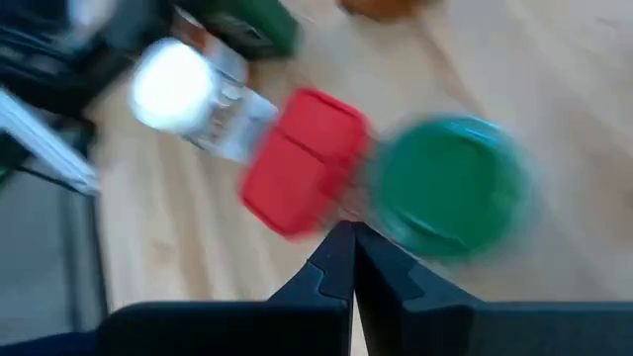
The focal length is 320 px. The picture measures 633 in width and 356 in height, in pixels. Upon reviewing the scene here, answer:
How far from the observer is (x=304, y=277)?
0.219ft

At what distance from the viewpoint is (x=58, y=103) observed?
361 millimetres

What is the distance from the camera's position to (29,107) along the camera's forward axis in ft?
1.09

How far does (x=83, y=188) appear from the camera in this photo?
1.171 feet

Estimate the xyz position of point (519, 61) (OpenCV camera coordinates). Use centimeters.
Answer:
(11.6, -6.9, 18.6)

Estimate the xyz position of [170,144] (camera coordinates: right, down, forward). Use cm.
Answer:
(-14.7, -3.3, 31.0)

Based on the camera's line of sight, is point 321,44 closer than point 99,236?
Yes

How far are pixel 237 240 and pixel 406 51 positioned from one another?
0.615ft

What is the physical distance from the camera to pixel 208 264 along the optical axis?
0.861ft

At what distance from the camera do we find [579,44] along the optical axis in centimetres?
17.4

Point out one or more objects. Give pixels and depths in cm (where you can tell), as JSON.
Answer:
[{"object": "red tin", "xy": [302, 162], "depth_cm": 13.9}, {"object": "green-lidded spice jar", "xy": [449, 188]}]

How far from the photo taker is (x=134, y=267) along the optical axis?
30.1cm

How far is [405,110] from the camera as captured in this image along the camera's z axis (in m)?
0.21

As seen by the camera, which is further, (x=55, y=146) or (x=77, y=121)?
(x=77, y=121)

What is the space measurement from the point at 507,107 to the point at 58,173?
0.45 m

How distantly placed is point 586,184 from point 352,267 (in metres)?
0.16

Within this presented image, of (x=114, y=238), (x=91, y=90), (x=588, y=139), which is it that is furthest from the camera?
(x=91, y=90)

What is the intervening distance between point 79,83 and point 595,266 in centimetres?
49.0
